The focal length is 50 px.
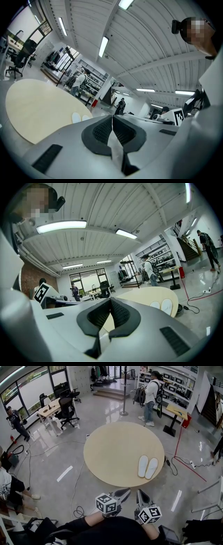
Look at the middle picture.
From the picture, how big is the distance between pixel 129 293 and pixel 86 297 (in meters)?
4.414

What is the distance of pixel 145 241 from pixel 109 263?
395.6 centimetres

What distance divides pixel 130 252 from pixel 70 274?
5.879 m

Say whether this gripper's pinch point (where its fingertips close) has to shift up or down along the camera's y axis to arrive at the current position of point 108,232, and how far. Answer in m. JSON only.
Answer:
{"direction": "up", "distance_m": 1.525}

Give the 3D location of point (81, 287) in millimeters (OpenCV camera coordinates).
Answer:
(-2823, 1512, 4561)

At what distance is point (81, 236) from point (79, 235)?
78 mm

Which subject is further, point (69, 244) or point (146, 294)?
point (69, 244)

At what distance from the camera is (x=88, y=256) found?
332.2 cm

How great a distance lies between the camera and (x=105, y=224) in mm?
1548

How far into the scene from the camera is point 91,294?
7.890 feet

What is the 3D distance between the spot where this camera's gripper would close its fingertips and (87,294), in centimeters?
546.0

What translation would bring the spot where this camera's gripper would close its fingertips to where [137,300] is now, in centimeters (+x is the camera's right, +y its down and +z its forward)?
(40.4, 38.3, 57.9)

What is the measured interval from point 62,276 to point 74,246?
12.272ft

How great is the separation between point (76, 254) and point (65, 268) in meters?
1.126

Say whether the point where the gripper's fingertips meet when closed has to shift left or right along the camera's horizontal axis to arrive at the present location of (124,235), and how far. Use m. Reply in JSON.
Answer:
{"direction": "right", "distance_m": 0.591}

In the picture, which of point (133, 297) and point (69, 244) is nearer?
point (133, 297)

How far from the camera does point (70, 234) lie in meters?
1.399

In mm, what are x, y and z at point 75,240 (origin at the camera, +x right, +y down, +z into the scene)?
(-1454, -1268, 1746)

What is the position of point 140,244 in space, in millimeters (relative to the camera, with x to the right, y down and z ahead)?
(2275, -2031, 3393)

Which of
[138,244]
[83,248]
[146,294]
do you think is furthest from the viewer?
[138,244]

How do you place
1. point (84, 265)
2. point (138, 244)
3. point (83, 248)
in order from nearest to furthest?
point (83, 248) → point (138, 244) → point (84, 265)

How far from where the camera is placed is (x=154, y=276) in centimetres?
168.7

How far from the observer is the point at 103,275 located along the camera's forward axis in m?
5.689

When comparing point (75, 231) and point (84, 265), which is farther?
point (84, 265)

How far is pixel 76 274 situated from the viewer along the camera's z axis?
465.2 centimetres

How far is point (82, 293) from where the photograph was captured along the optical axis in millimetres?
4468

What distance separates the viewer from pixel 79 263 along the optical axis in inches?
144.06
